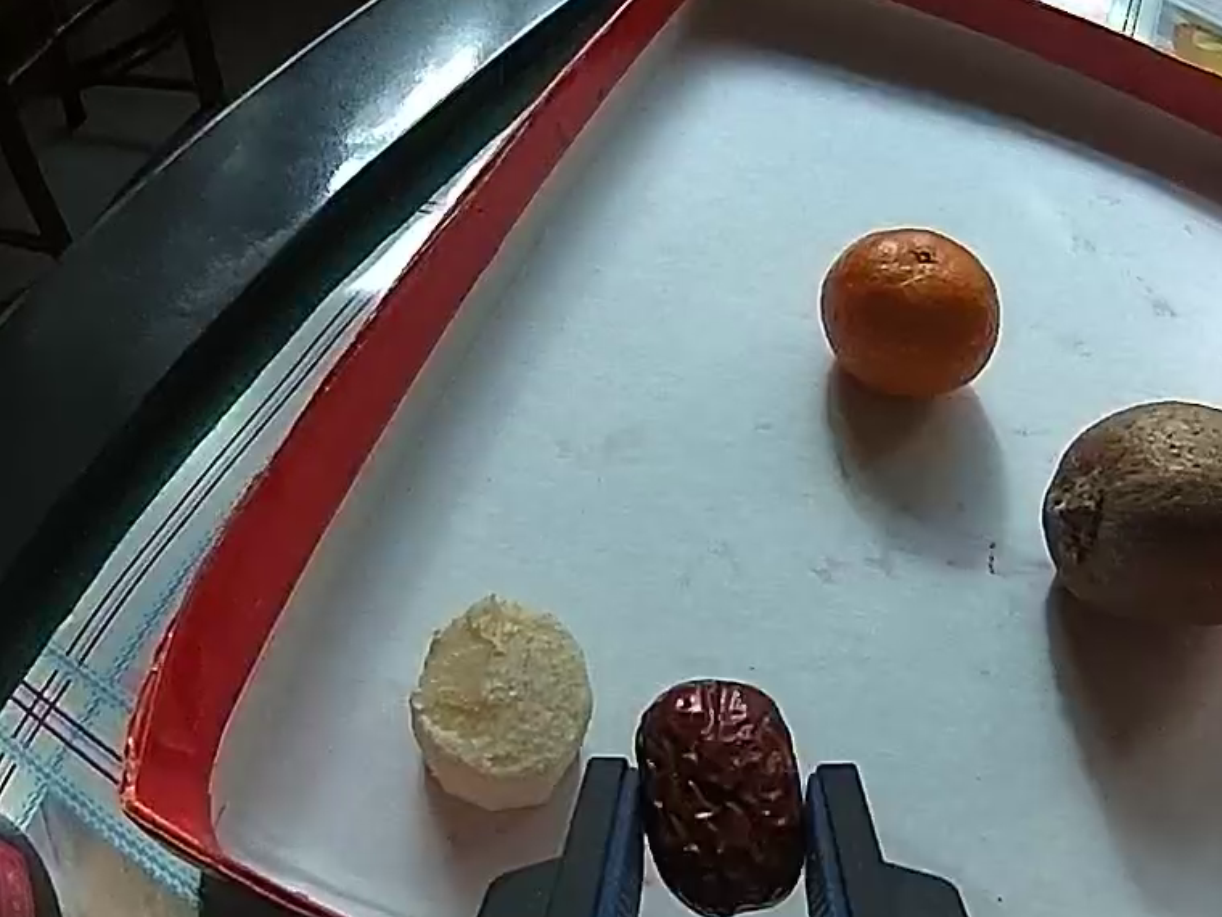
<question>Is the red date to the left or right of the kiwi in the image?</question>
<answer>left</answer>
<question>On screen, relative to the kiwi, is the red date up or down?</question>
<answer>down</answer>
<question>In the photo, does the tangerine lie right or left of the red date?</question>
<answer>right</answer>
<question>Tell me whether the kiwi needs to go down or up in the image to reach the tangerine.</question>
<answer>up</answer>
